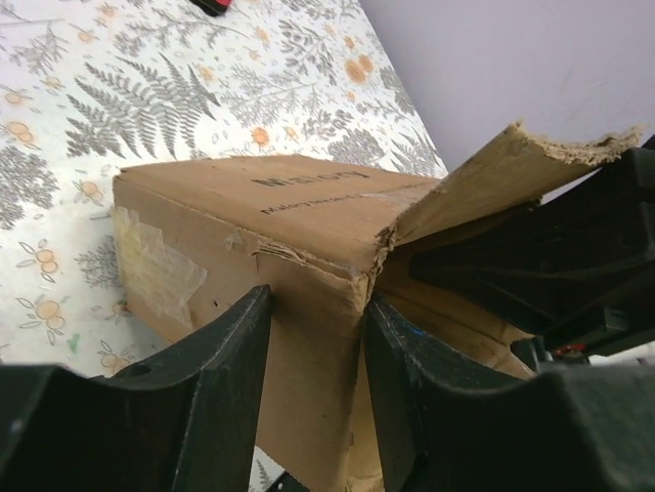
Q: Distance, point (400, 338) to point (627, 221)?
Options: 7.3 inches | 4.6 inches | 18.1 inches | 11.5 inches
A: 4.6 inches
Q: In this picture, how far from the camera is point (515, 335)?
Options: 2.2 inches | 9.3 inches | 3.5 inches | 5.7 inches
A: 9.3 inches
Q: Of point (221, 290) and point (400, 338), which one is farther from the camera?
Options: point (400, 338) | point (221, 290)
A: point (221, 290)
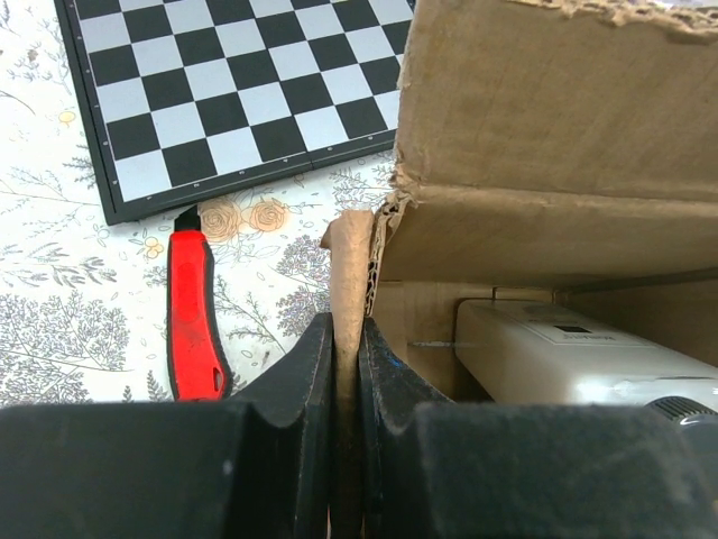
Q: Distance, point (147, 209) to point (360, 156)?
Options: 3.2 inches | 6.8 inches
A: 6.8 inches
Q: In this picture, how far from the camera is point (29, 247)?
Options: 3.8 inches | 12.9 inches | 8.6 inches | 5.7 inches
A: 12.9 inches
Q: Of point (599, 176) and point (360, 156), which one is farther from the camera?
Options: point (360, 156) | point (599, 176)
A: point (360, 156)
